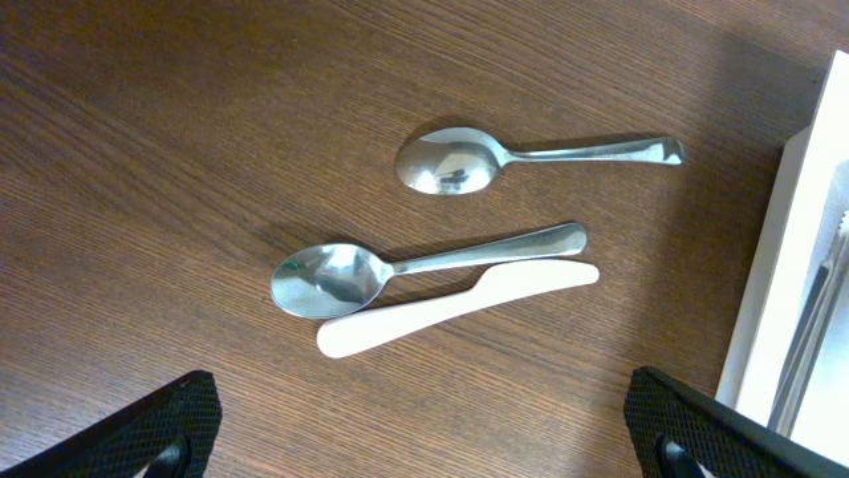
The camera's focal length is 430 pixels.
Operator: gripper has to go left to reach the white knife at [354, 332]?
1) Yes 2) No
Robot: 1
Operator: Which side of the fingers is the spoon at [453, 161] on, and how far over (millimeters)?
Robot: 16 mm to the right
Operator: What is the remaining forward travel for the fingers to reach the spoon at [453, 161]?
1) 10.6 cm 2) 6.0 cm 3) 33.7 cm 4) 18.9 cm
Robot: 4
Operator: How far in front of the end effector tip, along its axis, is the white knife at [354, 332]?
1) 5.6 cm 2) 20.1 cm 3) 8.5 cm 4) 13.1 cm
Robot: 4
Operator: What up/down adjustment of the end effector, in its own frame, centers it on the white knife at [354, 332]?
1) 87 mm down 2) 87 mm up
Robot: 1
